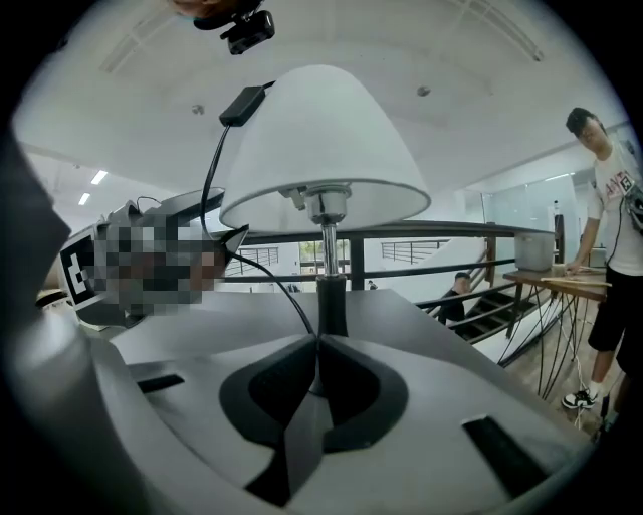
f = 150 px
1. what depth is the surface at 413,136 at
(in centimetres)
251.7 centimetres
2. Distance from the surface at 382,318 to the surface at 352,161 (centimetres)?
34.2 centimetres
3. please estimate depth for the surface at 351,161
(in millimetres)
77 millimetres
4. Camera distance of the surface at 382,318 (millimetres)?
329 millimetres
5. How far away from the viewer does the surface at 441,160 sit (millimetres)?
2594 millimetres
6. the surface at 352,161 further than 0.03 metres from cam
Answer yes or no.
Yes
